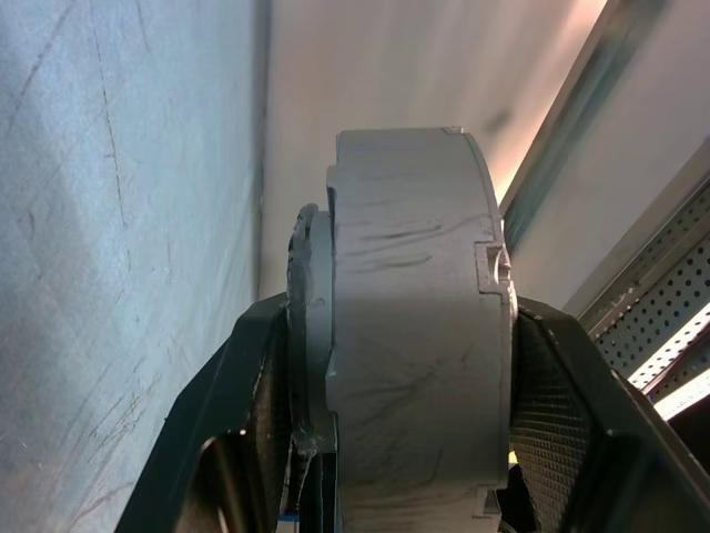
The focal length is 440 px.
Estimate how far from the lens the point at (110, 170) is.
0.185m.
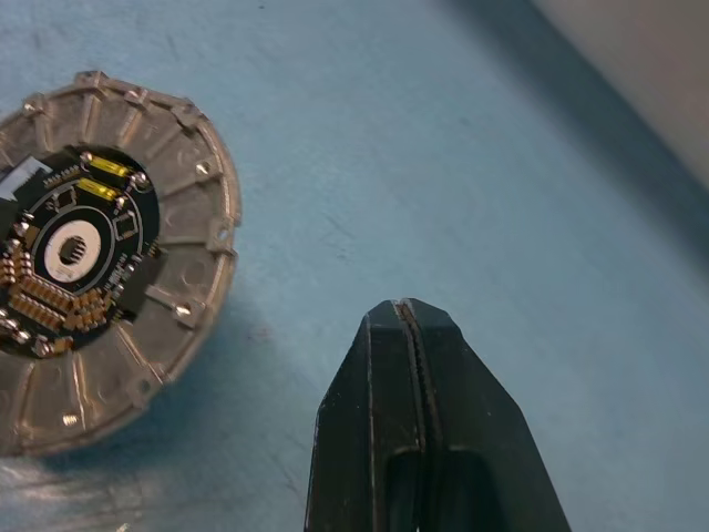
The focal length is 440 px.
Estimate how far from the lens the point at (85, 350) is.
0.106m.
